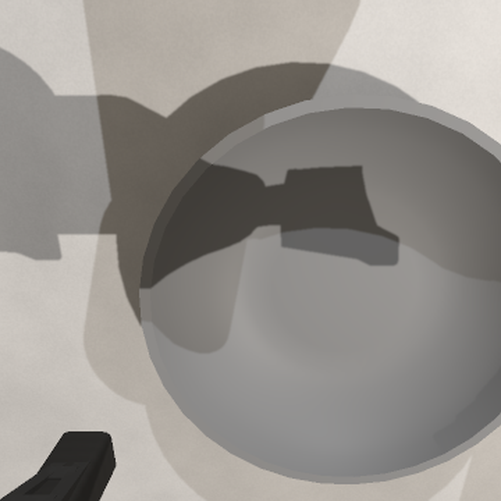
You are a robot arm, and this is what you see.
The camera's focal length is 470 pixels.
offset from gripper axis to the bowl seen at [352, 290] (centimetres; positive means right and down): +0.7, -0.5
horizontal and vertical gripper correction for point [478, 240] (centimetres; use signs: + is right and down): +4.3, -2.4
point [416, 105] vertical misalignment, end effector frame (centimetres; use signs: + is down): -6.3
three-part fingertip move to point [245, 99] (centimetres; positive means right and down and forward): -2.6, -6.3, +7.0
point [416, 105] side relative to gripper (left/right): right
